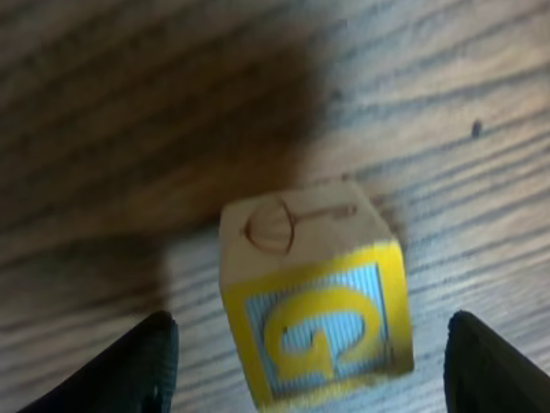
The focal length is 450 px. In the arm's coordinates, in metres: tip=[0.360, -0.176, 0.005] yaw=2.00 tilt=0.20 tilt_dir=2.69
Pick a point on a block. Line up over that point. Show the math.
Block: pixel (313, 285)
Going straight down, the gripper lands at: (300, 335)
Error right in the picture: about -0.001 m
Error up in the picture: about 0.024 m
Picture right, in the arm's axes = (cos(yaw), sin(yaw)) = (cos(2.00), sin(2.00)) = (-0.416, 0.909)
Picture up, in the arm's axes = (-sin(yaw), cos(yaw)) = (-0.909, -0.416)
Move = error right * picture right + error up * picture up = -0.001 * (-0.416, 0.909) + 0.024 * (-0.909, -0.416) = (-0.021, -0.011) m
Target = tip + move = (0.360, -0.176) + (-0.021, -0.011) = (0.339, -0.187) m
Distance to move = sqrt((-0.021)^2 + (-0.011)^2) = 0.024 m
Lined up already (within 0.02 m)? 0.024 >= 0.02, so no
